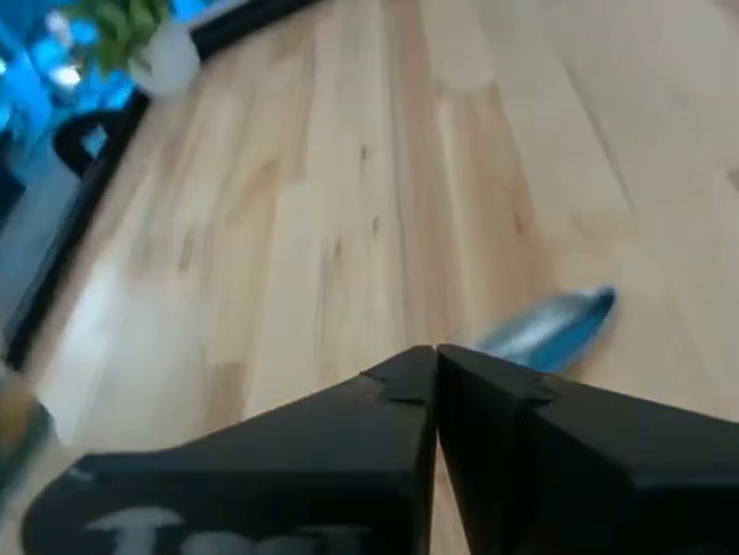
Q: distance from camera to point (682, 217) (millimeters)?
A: 232
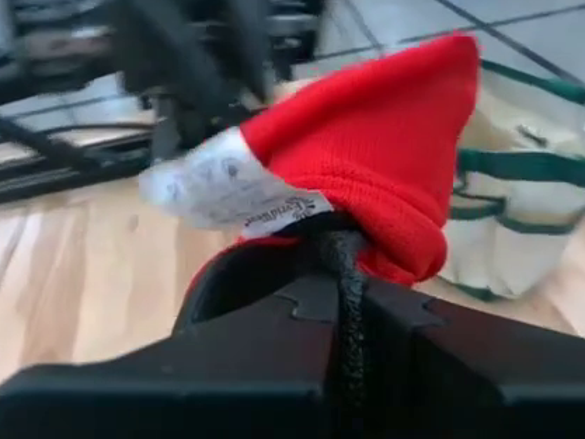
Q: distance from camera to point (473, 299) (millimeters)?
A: 374
